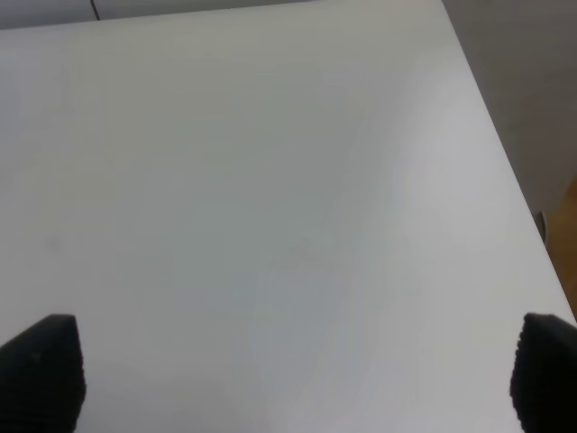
**Along the viewing direction, how far away is the bare white table at <270, 180>? Roughly is fine.**
roughly 47cm

**What's the range from the camera to point <252, 42>? Roughly is fine.**
roughly 60cm

**Point <240, 236> and point <99, 102>: which is further from the camera?**
point <99, 102>

**Please identify which of point <15, 246> and point <318, 74> is nearest the camera.**
point <15, 246>

**Please report the distance between the lens and point <261, 188>. Roughly is fine.**
roughly 47cm

**Tell me how far it is between the bare white table at <270, 180> and point <15, 246>. Roughly is fine.**
roughly 21cm

